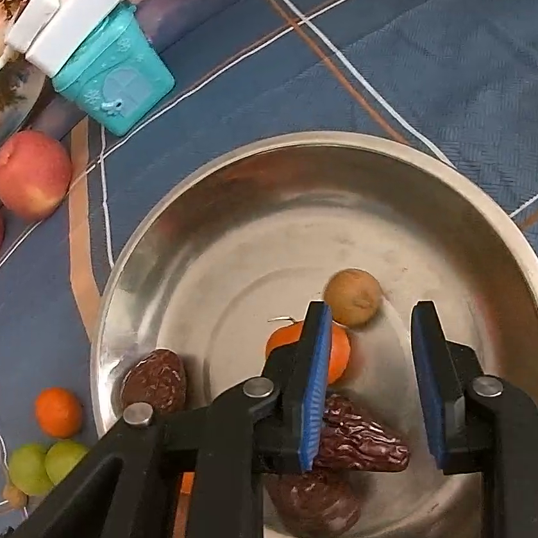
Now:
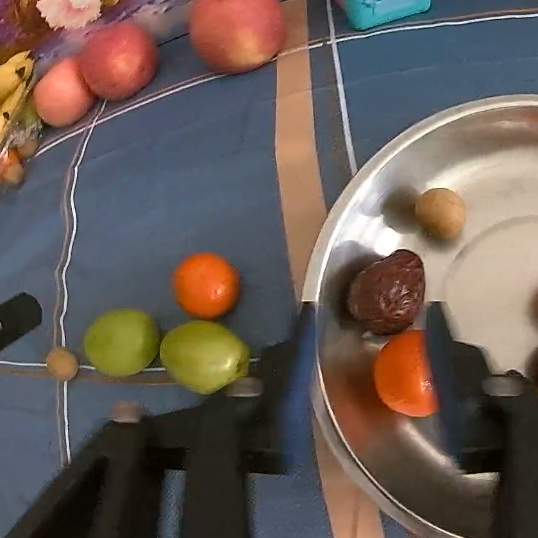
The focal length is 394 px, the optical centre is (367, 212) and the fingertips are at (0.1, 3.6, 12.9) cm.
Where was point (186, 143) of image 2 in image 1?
[28, 295]
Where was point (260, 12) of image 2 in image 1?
[35, 163]
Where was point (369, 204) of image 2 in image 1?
[122, 319]
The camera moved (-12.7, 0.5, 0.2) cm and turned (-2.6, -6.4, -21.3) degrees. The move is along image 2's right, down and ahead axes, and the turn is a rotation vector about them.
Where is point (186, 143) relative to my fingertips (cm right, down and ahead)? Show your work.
Match in image 1: (28, 295)
Lens distortion: too large to triangulate
Estimated depth ~ 25.8 cm
Right of the camera ~ -12.9 cm
Down from the camera ~ -4.9 cm
Offset = (right, down, depth) - fingertips = (-12.9, -4.9, 25.8) - (0.1, 3.6, 12.9) = (-13.0, -8.5, 12.9) cm
Between the fingers? no
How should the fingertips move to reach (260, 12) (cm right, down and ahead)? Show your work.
Match in image 1: (35, 163)
Lens distortion: too large to triangulate
Estimated depth ~ 25.0 cm
Right of the camera ~ -7.8 cm
Down from the camera ~ -14.4 cm
Offset = (right, down, depth) - fingertips = (-7.8, -14.4, 25.0) - (0.1, 3.6, 12.9) = (-7.9, -18.0, 12.1) cm
Between the fingers? no
